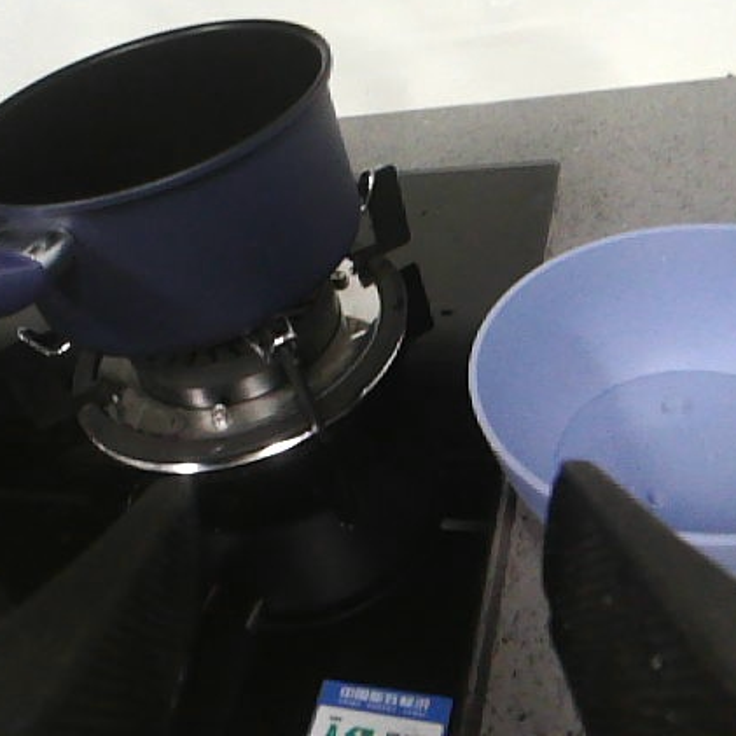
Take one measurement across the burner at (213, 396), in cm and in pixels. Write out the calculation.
Physical size ≈ 16.2 cm
Opposite edges: (96, 444), (406, 318)
Size in pixels = √((406 − 96)² + (444 − 318)²) = 335 px
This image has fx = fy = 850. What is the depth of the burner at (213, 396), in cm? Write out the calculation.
Distance from the camera = focal length × physical size / size in pixels = 850 × 16.2 / 335 = 41.1 cm
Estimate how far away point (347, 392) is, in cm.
39.8
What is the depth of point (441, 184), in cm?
54.1
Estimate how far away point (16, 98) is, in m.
0.408
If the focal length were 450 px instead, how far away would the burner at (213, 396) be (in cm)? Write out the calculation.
Distance from the camera = focal length × physical size / size in pixels = 450 × 16.2 / 335 = 21.8 cm
